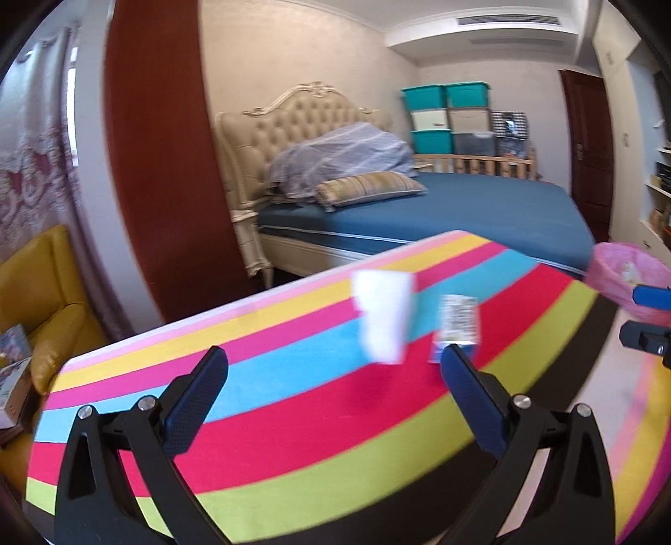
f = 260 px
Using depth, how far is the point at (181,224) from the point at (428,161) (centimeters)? 335.5 centimeters
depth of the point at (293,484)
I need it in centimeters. 12.7 centimeters
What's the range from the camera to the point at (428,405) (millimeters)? 168 millimeters
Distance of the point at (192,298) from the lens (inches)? 22.5 inches
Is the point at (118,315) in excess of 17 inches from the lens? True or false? true
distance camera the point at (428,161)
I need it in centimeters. 309.0 centimeters
